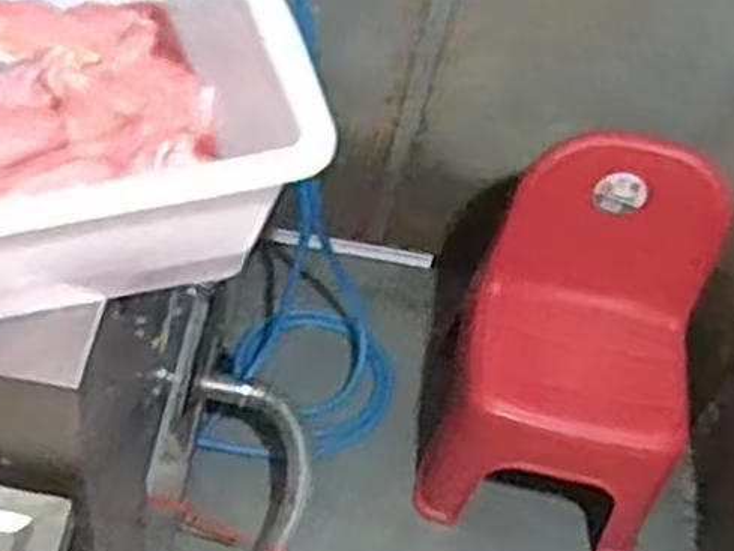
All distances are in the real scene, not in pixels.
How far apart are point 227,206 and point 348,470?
3.812 feet

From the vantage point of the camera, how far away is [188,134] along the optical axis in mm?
774

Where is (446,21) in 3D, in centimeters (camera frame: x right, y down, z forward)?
(11.5, -38.1, 166.4)

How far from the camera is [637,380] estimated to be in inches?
65.49

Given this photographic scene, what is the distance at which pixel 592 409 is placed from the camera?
1.68 meters

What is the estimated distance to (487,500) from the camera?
167.1 cm

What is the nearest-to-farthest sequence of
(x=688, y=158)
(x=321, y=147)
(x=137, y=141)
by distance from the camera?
(x=321, y=147), (x=137, y=141), (x=688, y=158)

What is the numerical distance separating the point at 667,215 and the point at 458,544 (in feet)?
1.91

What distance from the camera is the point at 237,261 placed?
74.4cm

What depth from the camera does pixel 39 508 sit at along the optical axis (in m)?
0.74

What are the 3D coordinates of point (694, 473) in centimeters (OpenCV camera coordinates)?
(55.0, 34.0, 184.6)

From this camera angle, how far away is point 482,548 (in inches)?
65.39

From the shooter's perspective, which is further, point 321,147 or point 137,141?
point 137,141

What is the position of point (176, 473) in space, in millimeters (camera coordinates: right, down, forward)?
(-285, 296, 1535)

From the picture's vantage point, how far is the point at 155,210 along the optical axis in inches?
25.75

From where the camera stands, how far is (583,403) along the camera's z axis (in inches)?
66.00

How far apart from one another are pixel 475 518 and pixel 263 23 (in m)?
1.11

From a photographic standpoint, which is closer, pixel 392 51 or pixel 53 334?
pixel 53 334

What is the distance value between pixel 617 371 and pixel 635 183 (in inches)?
11.36

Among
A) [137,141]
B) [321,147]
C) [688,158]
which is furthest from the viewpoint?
[688,158]

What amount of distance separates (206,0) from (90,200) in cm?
27.5

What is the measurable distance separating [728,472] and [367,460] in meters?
0.60
